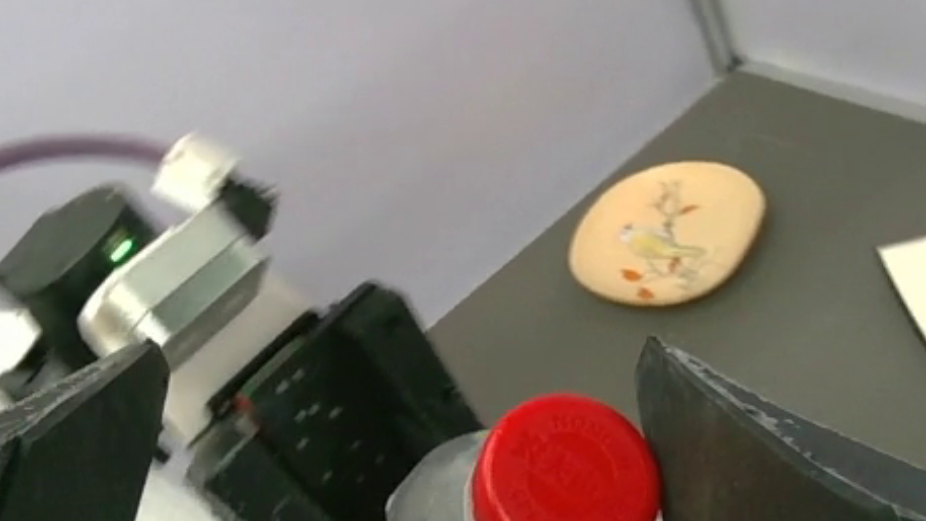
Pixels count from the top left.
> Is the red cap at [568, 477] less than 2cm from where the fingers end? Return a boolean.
false
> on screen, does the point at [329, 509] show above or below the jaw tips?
below
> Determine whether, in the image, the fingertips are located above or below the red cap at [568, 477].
above
